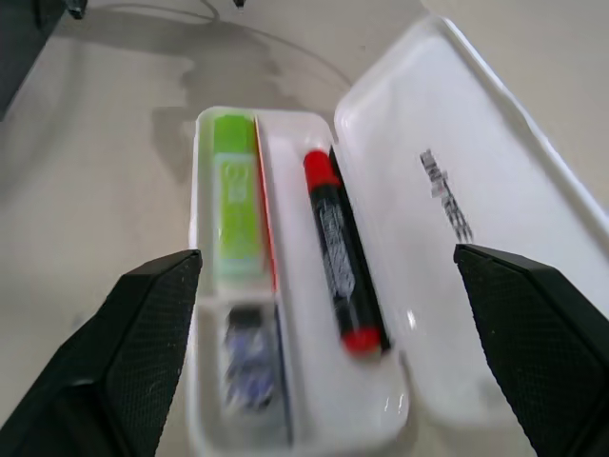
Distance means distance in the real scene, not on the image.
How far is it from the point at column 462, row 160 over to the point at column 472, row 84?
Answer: 3.7 centimetres
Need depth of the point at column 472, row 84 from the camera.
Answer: 17.3 centimetres
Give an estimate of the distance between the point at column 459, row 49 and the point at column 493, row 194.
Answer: 8.0 centimetres
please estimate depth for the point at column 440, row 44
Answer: 19.4 centimetres
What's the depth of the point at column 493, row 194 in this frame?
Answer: 15.4 centimetres
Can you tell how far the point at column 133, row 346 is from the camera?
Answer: 6.3 centimetres
